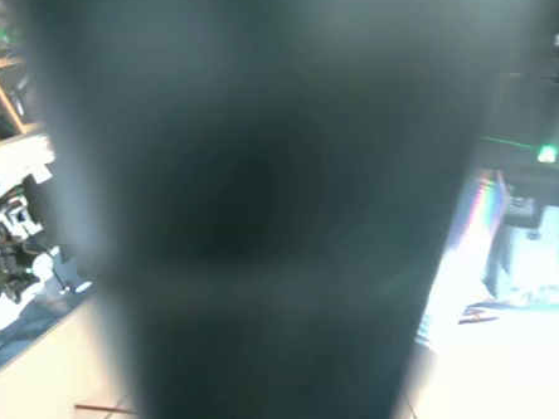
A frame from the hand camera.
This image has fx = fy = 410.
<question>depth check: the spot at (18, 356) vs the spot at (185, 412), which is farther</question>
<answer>the spot at (18, 356)</answer>
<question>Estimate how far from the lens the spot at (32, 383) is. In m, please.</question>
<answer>3.04 metres</answer>
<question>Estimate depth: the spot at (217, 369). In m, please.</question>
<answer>0.07 metres</answer>
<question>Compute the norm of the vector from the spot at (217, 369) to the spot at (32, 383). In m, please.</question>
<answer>3.75 metres</answer>
